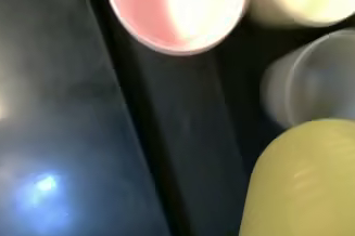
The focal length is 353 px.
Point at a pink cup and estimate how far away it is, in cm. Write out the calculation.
Position in the image: (176, 3)
Edge pixels: (113, 10), (244, 10)
Apparent size = 244 - 113 = 131 px
Real size ≈ 7.3 cm
Distance from the camera = focal length × real size / apparent size = 353 × 7.3 / 131 = 19.7 cm
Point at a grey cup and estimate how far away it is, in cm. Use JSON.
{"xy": [328, 78], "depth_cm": 25.7}
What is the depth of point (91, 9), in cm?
26.1
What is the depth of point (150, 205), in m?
0.298
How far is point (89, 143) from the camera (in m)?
0.276
